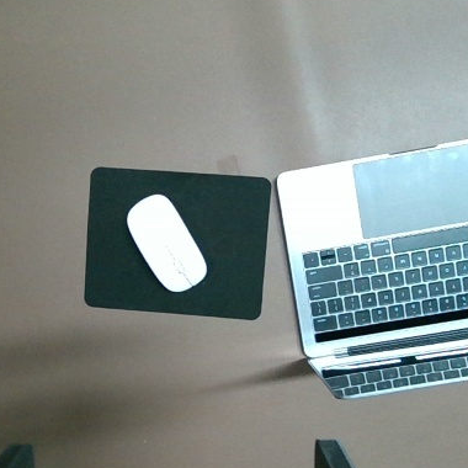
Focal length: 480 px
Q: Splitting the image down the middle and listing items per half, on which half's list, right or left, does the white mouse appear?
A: left
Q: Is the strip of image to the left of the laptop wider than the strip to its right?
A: yes
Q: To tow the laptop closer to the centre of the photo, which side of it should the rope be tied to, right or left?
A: left
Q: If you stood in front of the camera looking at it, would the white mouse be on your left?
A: no
